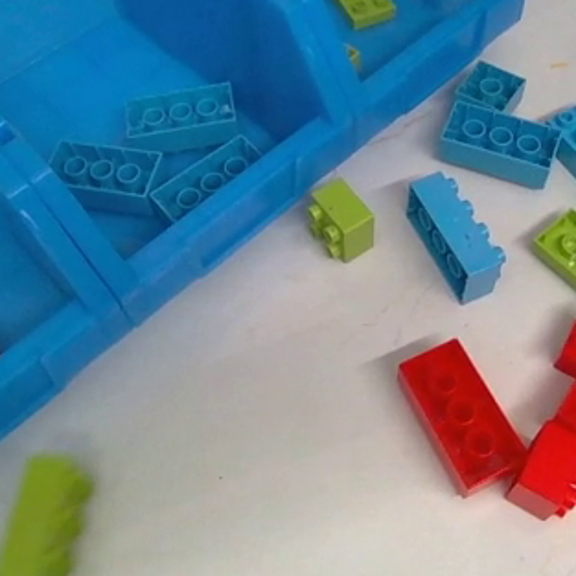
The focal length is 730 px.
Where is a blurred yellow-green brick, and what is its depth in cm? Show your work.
Location: (39, 536)
Opposite edges: (5, 528), (74, 548)
Size in pixels = sqrt((74 - 5)**2 + (548 - 528)**2) = 72 px
True size ~ 3.1 cm
Depth = focal length * true size / size in pixels = 730 * 3.1 / 72 = 31.4 cm
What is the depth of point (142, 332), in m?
0.38
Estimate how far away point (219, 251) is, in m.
0.37
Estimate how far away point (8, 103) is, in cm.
46.4
